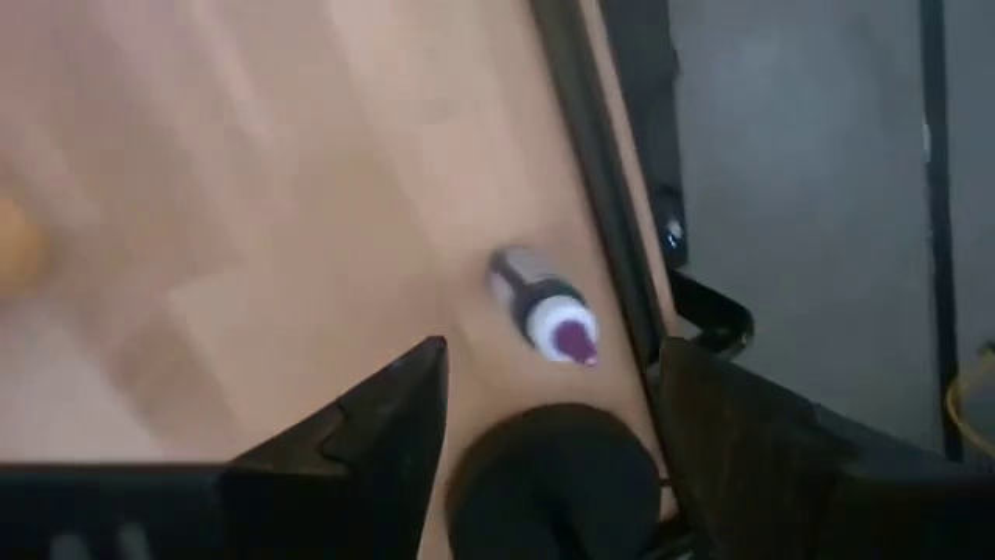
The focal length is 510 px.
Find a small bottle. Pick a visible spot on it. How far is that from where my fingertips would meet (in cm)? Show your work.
Where the fingertips would meet: pixel (545, 365), depth ≈ 10.9 cm
Small bottle: pixel (554, 319), depth ≈ 21.8 cm
Ahead = object depth - fingertip depth = 21.8 - 10.9 = 10.9 cm
Right of the fingertips ≈ 1.4 cm
Down from the fingertips ≈ -0.1 cm
Distance = sqrt(ahead^2 + right^2 + down^2) = sqrt(10.9^2 + 1.4^2 + (-0.1)^2) = 11.0 cm
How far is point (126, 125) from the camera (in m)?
0.244
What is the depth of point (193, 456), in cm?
30.0
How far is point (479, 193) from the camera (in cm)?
29.0
